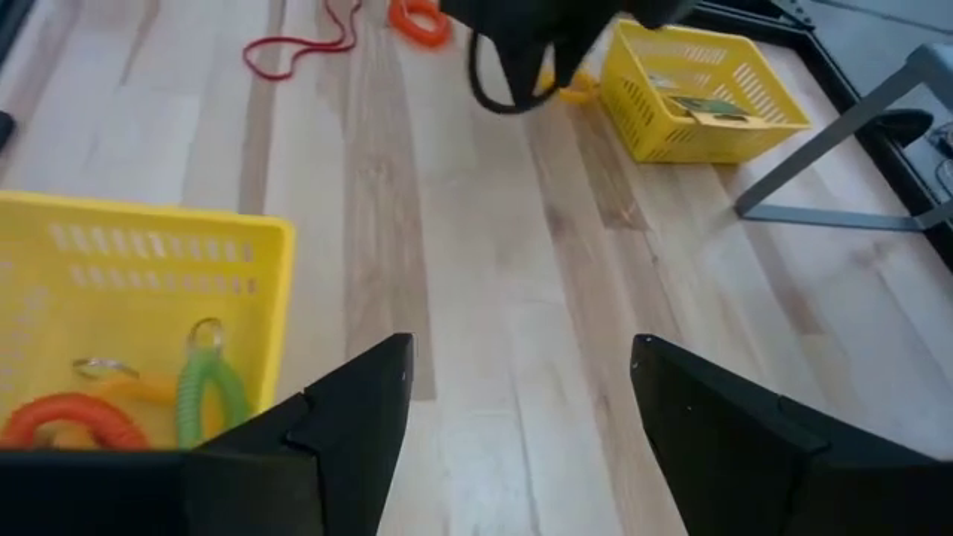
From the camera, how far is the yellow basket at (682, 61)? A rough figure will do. 43 centimeters
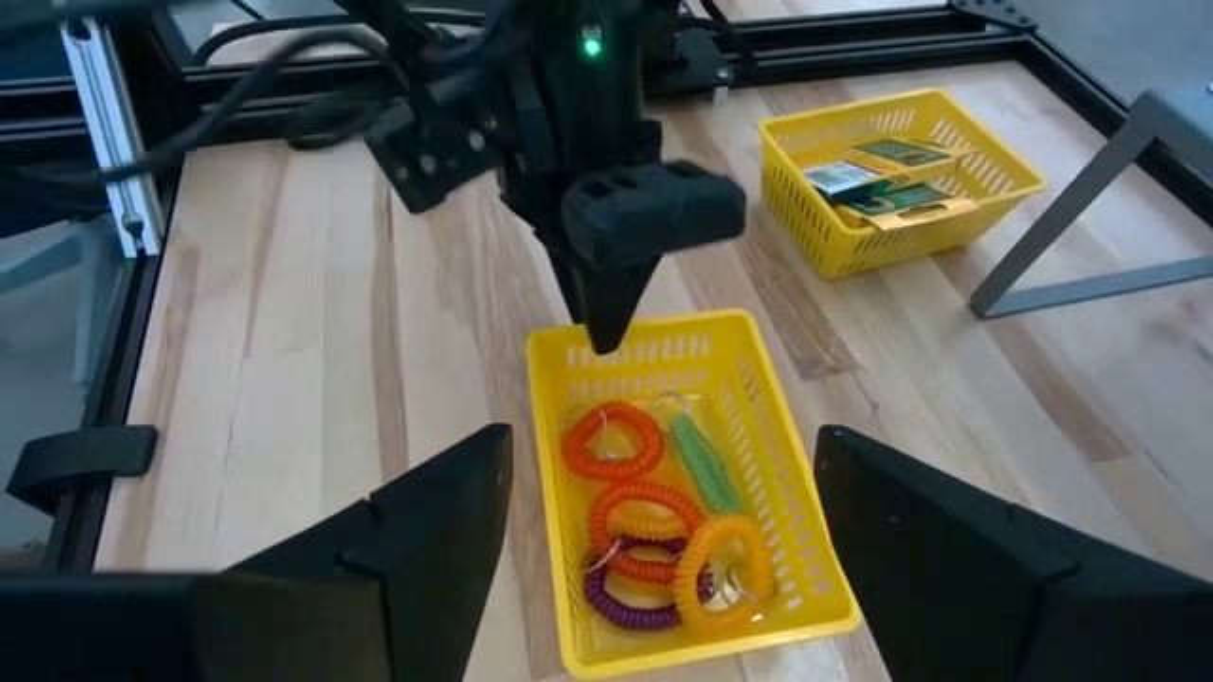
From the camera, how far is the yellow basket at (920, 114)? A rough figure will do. 44 centimeters
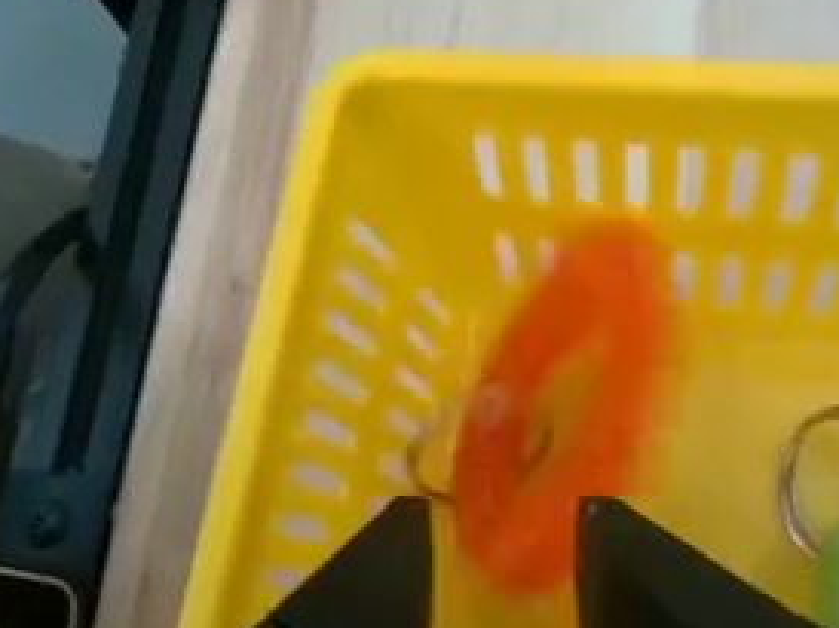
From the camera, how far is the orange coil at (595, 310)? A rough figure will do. 15 centimeters
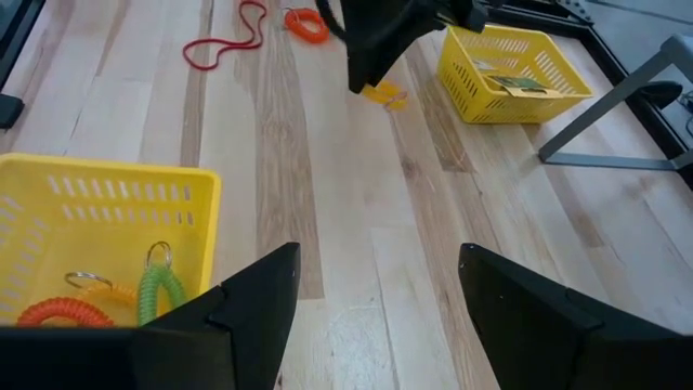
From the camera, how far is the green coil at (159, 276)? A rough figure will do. 21 centimeters
